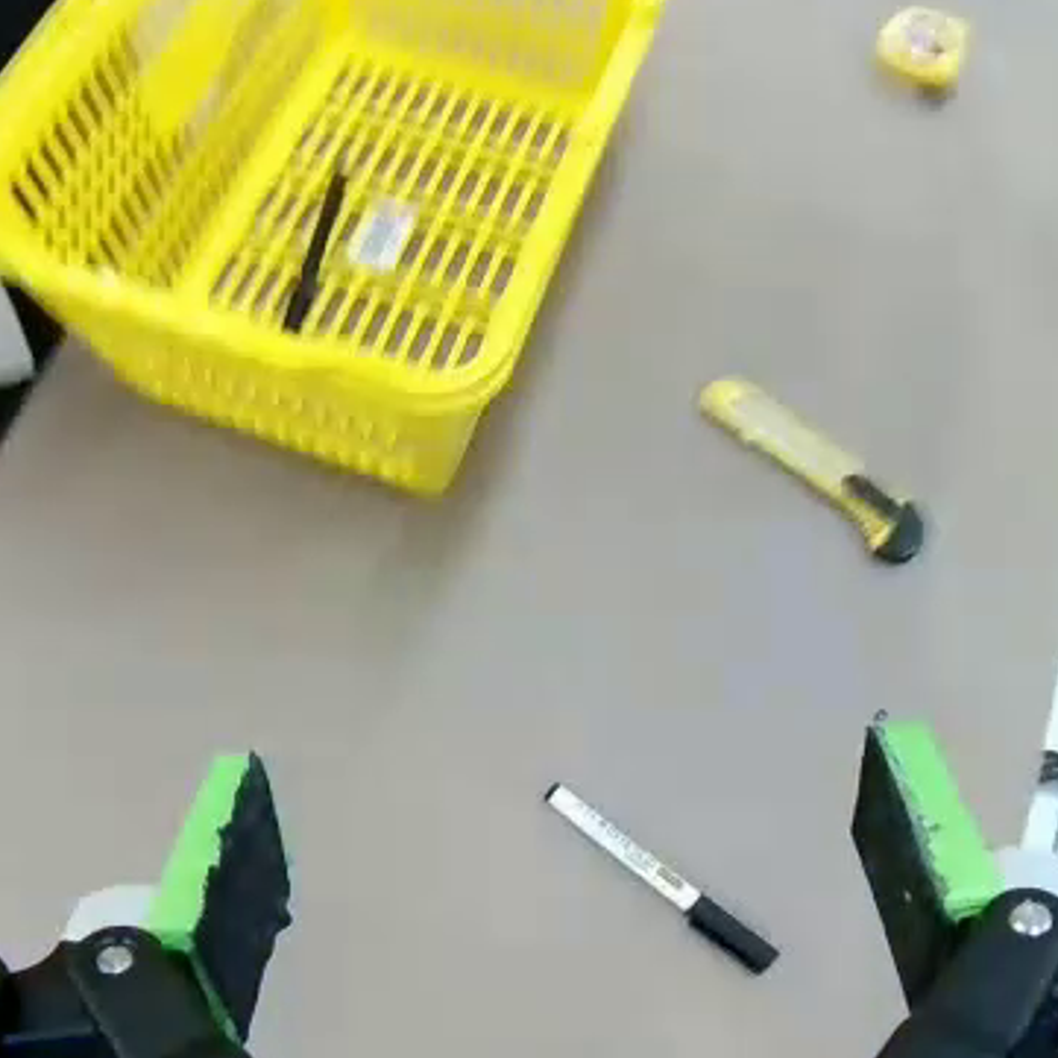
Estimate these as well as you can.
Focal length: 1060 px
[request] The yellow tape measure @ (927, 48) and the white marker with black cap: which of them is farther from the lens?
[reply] yellow tape measure
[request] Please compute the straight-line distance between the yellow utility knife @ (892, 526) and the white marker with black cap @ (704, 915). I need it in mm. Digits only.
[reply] 227
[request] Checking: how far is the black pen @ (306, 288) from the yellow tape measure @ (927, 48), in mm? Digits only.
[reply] 461
